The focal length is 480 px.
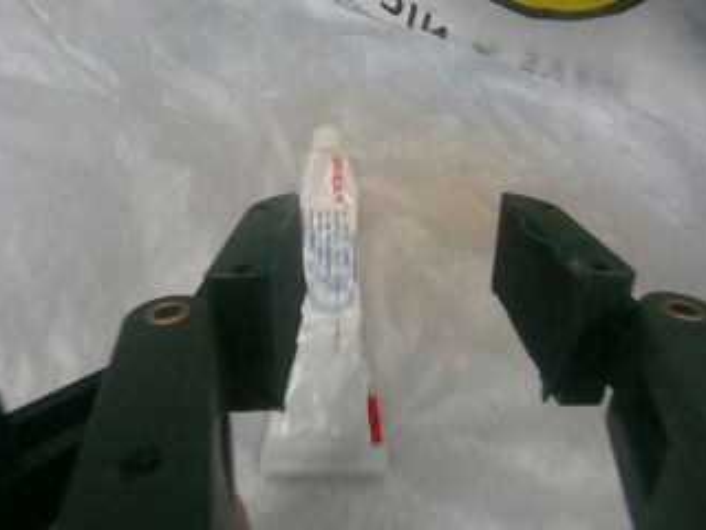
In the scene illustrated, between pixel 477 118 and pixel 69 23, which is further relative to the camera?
pixel 477 118

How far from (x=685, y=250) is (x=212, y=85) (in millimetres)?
215

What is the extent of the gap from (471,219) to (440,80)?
0.097 metres

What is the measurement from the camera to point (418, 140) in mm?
217

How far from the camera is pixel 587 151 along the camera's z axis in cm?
22.9

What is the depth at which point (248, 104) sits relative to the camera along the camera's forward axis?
0.682 feet

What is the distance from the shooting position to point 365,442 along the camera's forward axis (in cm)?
13.4

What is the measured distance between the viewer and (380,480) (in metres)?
0.131

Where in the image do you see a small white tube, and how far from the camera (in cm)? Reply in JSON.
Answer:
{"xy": [332, 288], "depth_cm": 15.6}

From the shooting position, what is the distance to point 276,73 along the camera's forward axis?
222 mm

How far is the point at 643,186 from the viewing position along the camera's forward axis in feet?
0.719

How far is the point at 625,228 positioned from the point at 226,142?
17.2 cm

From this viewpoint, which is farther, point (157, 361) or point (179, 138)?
point (179, 138)

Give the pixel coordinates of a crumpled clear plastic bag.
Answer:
[71, 166]

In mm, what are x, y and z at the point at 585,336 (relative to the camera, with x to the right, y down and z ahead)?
(40, 12, 81)

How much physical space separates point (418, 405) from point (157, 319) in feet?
0.299

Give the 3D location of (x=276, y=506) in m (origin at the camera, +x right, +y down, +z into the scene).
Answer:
(-0.020, 0.063, 0.125)

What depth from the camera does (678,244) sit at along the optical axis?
0.198m

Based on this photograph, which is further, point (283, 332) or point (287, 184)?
point (287, 184)
